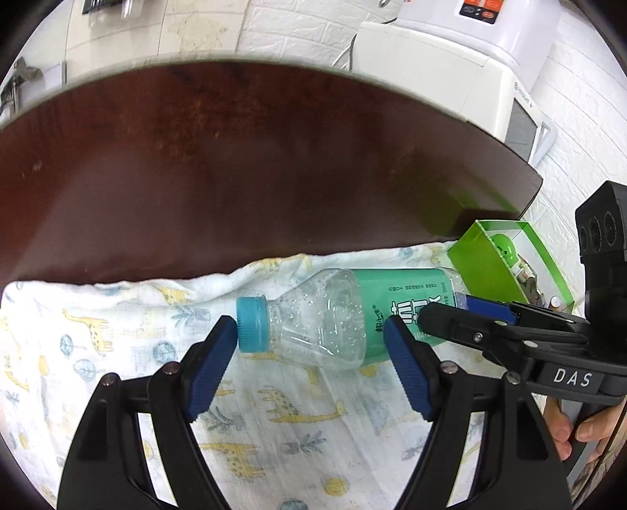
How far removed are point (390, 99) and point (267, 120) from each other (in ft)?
0.23

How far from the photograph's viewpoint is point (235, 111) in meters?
0.09

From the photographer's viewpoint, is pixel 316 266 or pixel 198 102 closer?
pixel 198 102

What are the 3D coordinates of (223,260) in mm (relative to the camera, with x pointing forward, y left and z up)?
(166, 67, -3)

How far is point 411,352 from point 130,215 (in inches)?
6.29

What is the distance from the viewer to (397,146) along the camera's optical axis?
14.0 centimetres

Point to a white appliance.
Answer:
(470, 71)

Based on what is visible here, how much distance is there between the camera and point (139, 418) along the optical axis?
10.3cm

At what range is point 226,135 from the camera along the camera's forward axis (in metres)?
0.10

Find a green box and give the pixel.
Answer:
(504, 266)

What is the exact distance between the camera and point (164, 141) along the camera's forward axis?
88 millimetres

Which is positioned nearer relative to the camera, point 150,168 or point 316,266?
point 150,168

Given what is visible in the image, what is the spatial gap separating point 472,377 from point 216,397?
0.15 meters

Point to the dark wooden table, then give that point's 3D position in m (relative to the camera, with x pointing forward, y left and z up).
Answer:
(255, 177), at (0.125, 0.033, 0.044)

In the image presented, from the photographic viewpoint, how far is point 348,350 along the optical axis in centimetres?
12.3

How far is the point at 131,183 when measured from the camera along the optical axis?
0.10 m

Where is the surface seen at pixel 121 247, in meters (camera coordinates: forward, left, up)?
(0.120, 0.126, 0.006)

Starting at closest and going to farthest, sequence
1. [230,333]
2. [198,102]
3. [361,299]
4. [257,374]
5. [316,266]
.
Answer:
[198,102] → [230,333] → [361,299] → [257,374] → [316,266]

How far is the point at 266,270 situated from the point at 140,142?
12.9cm

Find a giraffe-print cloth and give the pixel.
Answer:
(118, 353)

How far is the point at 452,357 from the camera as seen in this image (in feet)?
0.65

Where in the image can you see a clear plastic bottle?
(325,318)
